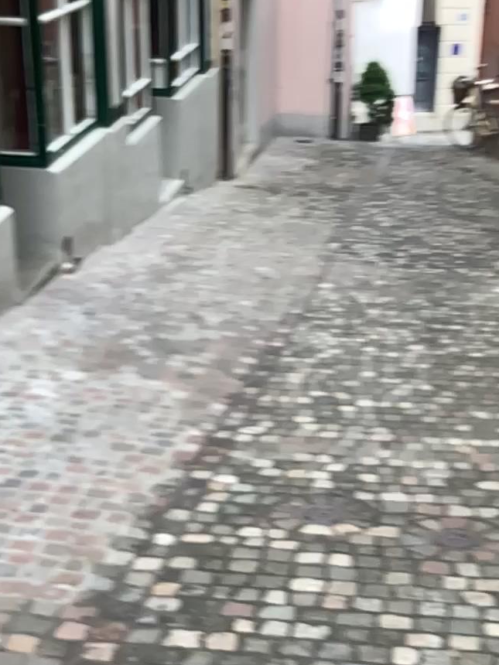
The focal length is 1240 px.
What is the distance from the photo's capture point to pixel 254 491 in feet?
14.0

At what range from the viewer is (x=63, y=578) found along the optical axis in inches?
141

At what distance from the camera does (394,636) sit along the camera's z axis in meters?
3.29

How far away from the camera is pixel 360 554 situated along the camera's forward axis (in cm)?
379

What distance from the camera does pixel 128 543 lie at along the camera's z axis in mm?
3820

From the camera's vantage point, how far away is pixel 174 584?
3.57m
